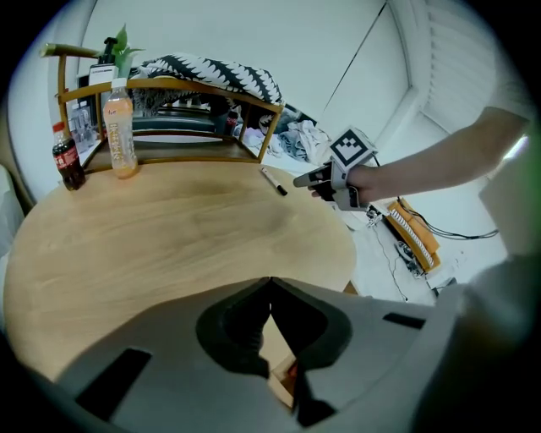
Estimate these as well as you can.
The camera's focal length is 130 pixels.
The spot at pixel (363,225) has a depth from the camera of 52.0 inches.
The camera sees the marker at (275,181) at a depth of 16.8 inches.
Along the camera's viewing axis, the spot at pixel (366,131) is 57.3 inches out.
